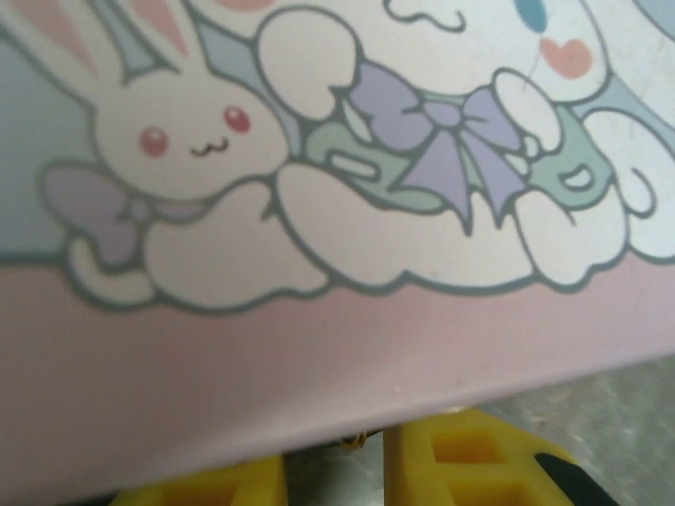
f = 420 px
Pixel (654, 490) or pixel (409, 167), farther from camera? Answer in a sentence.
Seen from the camera, of pixel (654, 490) and pixel (409, 167) the further one is pixel (654, 490).

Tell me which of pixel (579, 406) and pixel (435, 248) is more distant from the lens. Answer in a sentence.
Of pixel (579, 406) and pixel (435, 248), the more remote from the camera is pixel (579, 406).

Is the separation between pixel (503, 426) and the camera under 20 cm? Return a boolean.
true

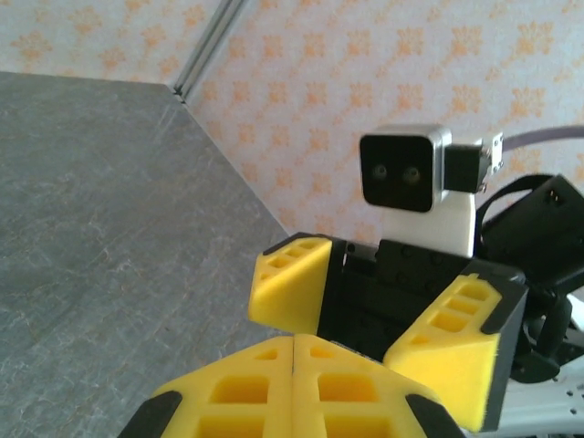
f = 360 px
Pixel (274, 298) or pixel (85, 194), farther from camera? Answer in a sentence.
Seen from the camera, of pixel (274, 298) and pixel (85, 194) the further one is pixel (85, 194).

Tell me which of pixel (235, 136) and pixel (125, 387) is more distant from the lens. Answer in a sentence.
Of pixel (235, 136) and pixel (125, 387), the more remote from the camera is pixel (235, 136).

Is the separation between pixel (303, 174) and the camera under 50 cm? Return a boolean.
false

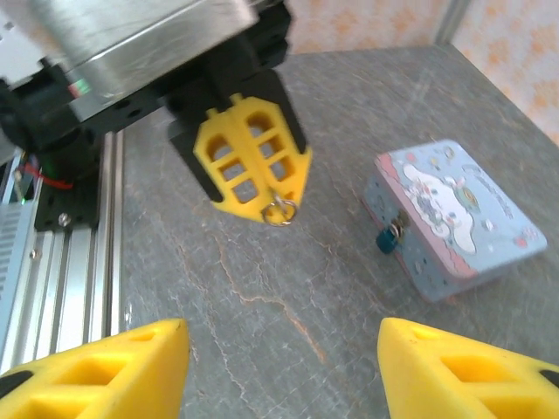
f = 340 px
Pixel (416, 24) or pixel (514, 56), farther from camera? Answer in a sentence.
Seen from the camera, of pixel (416, 24) and pixel (514, 56) the further one is pixel (416, 24).

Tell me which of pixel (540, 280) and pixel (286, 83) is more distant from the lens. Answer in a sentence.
Of pixel (540, 280) and pixel (286, 83), the more remote from the camera is pixel (286, 83).

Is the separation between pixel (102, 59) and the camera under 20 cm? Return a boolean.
true

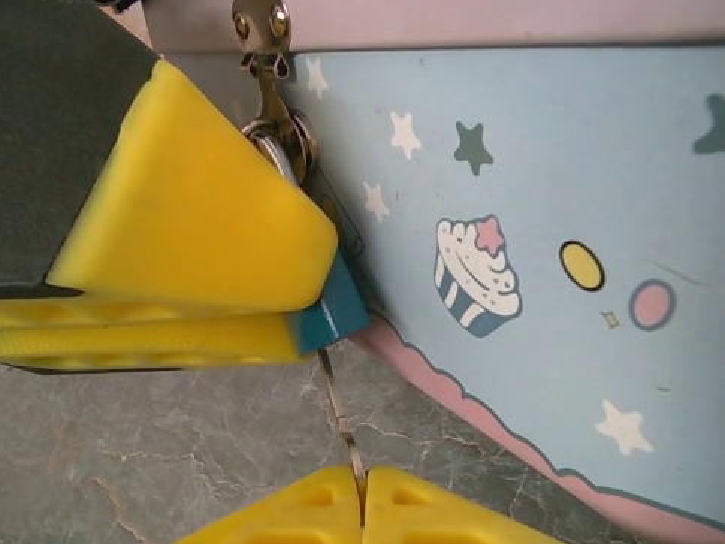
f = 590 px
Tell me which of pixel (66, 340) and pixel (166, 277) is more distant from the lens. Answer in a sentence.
Of pixel (66, 340) and pixel (166, 277), the more remote from the camera is pixel (66, 340).

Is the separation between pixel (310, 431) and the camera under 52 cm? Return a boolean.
true

